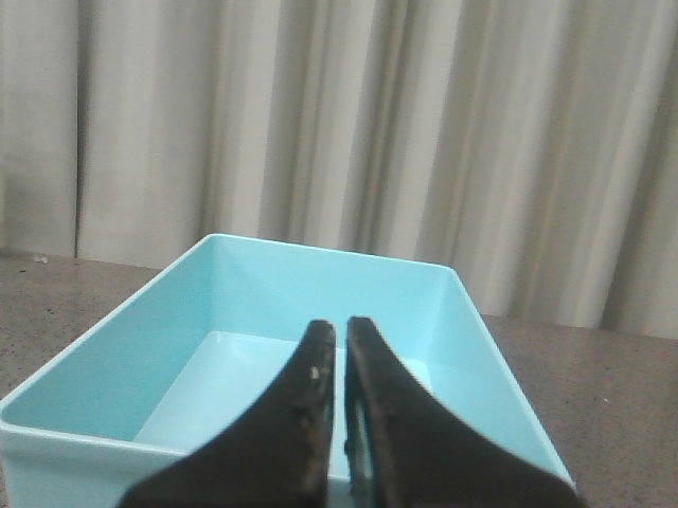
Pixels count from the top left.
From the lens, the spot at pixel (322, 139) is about 0.666 metres away.
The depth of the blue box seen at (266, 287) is 0.506 metres.
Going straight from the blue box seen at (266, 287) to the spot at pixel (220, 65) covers 0.307 metres.
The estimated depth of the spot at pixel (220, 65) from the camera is 0.649 metres.
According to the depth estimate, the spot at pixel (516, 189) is 0.672 metres from the camera.
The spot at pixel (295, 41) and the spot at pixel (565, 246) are 0.441 metres apart.
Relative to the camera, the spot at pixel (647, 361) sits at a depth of 0.642 metres.
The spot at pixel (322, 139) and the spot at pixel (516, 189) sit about 0.257 metres from each other.
